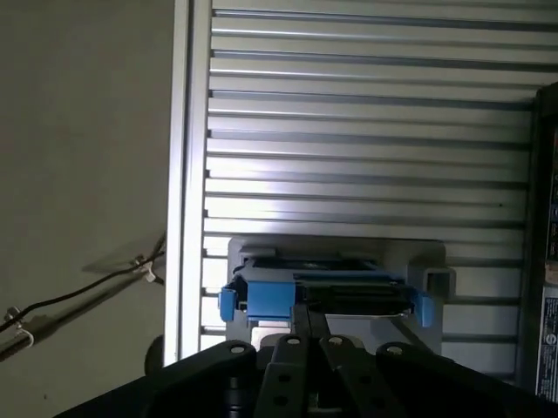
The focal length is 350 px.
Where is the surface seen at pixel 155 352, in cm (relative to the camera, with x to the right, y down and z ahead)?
(-41.0, 46.2, 114.3)

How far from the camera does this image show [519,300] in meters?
0.346

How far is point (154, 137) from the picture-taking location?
3.708 feet

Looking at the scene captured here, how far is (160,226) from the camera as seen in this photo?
3.723 ft

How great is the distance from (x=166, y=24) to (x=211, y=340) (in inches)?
44.18

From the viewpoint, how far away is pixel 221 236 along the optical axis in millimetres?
344

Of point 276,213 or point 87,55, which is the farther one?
point 87,55

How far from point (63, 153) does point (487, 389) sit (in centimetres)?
132.9

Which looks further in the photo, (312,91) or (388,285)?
(312,91)

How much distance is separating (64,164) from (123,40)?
0.455 meters

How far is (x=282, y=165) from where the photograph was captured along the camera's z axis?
34.3 centimetres

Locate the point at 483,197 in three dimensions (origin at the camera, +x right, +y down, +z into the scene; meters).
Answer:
(0.206, -0.017, 0.344)

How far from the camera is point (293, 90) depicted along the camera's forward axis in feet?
1.121

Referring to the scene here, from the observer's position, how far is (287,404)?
0.264ft

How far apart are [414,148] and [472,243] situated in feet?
0.367

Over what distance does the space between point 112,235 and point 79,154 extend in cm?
29.2

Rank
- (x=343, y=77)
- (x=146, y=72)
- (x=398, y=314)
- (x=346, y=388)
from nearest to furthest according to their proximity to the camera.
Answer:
1. (x=346, y=388)
2. (x=398, y=314)
3. (x=343, y=77)
4. (x=146, y=72)

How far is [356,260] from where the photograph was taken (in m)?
0.309

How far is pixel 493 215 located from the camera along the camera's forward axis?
0.344 m

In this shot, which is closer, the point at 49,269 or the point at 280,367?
the point at 280,367

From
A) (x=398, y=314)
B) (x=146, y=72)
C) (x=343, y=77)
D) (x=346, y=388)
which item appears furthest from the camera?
(x=146, y=72)

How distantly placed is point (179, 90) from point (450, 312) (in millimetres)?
352

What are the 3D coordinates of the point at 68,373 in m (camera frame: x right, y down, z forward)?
(-0.709, 0.538, 1.151)
